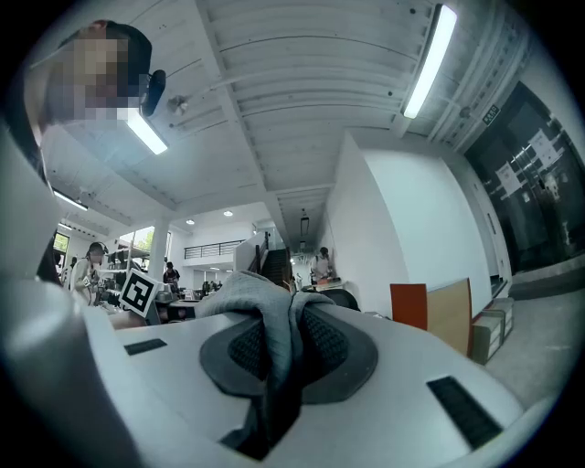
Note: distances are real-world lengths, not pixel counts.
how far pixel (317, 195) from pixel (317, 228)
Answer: About 219 centimeters.
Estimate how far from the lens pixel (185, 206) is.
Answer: About 247 centimeters.
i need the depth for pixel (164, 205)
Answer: About 220 centimeters.
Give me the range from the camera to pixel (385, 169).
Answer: About 121 centimeters.
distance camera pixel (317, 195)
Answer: About 298 centimeters.
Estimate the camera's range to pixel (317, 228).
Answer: About 502 centimeters.
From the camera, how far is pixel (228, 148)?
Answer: About 161 centimeters.
